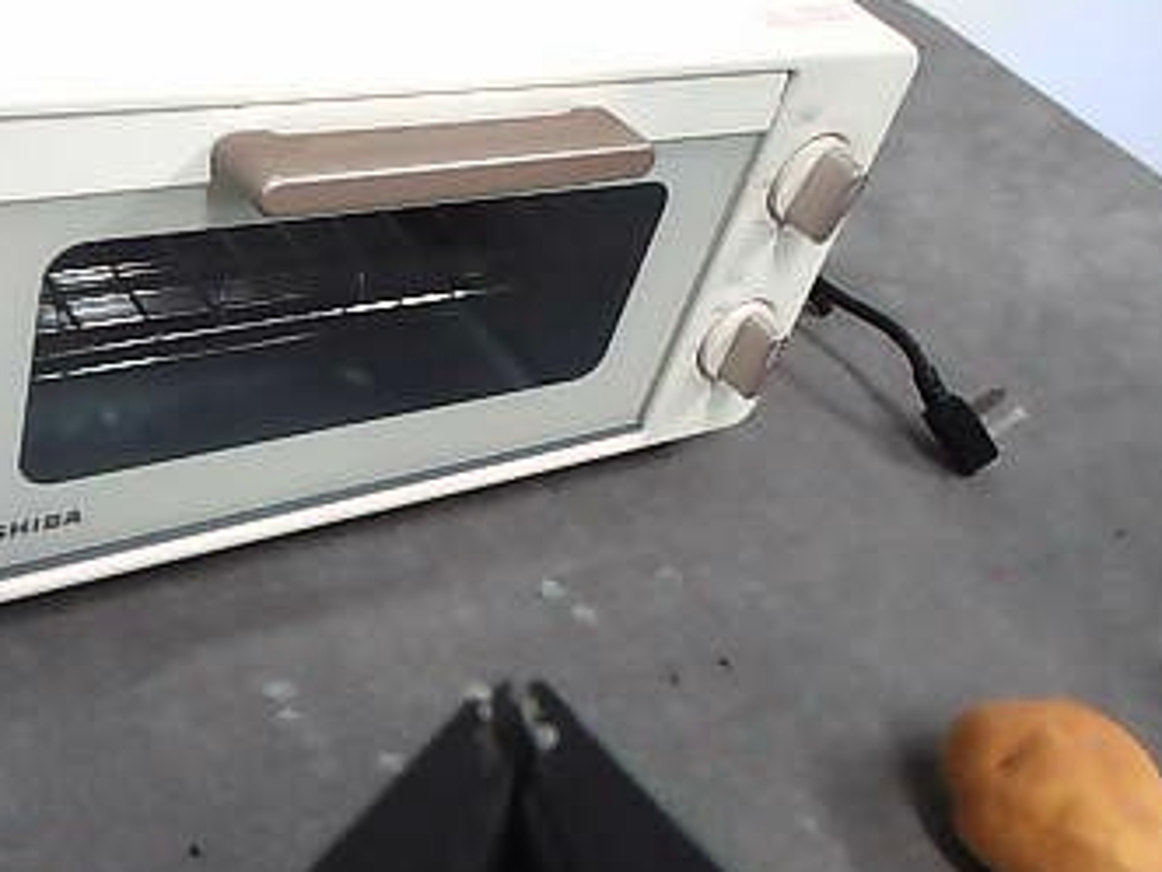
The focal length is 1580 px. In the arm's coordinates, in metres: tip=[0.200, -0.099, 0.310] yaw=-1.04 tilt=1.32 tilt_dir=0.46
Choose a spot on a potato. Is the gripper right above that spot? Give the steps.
Potato: at (1065, 807)
Spot straight below the gripper: below the image
Offset right in the image ≈ 0.248 m
Offset up in the image ≈ 0.262 m
Image right, in the arm's axes = (cos(yaw), sin(yaw)) = (cos(-1.04), sin(-1.04)) = (0.506, -0.862)
Image up, in the arm's axes = (-sin(yaw), cos(yaw)) = (0.862, 0.506)
Move = offset right × image right + offset up × image up = 0.248 × (0.506, -0.862) + 0.262 × (0.862, 0.506) = (0.351, -0.081) m
New position = tip + move = (0.200, -0.099) + (0.351, -0.081) = (0.551, -0.180) m
Distance to move = √(0.351² + (-0.081)²) = 0.360 m
Lined up (within 0.02 m)? 0.360 ≥ 0.02, so no
